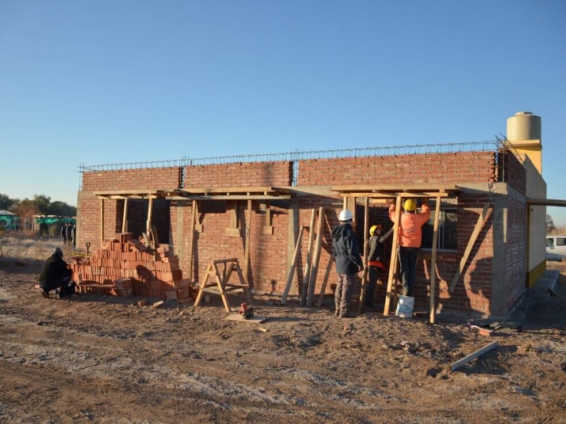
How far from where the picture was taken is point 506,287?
8.53m

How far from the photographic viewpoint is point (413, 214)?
8.39 meters

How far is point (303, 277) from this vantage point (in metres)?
10.1

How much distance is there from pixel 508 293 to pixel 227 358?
5.77m

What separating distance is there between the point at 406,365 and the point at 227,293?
4.83 meters

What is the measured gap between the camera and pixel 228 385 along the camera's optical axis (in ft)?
16.7

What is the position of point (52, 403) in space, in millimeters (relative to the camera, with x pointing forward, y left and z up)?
(4485, 2221, -1838)

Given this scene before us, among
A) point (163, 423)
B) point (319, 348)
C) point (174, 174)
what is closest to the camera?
point (163, 423)

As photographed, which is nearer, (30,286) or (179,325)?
(179,325)

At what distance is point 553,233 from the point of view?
40390 mm

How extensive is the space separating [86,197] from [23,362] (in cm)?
852

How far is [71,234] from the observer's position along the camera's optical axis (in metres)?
21.2

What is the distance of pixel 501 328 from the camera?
25.9 ft

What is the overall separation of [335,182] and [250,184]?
7.02 feet

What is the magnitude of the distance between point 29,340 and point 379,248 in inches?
236

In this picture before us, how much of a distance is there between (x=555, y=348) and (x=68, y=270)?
921 cm

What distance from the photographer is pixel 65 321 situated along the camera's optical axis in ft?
26.3

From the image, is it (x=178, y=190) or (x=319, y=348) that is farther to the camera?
(x=178, y=190)

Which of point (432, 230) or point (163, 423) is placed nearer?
point (163, 423)

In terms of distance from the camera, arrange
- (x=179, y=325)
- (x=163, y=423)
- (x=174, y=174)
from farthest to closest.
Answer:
(x=174, y=174) → (x=179, y=325) → (x=163, y=423)

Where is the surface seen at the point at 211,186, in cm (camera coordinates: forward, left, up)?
(1140, 173, 63)

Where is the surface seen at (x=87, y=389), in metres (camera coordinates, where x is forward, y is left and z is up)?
(4.85, 2.03, -1.84)

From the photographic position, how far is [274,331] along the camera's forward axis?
7.36 m
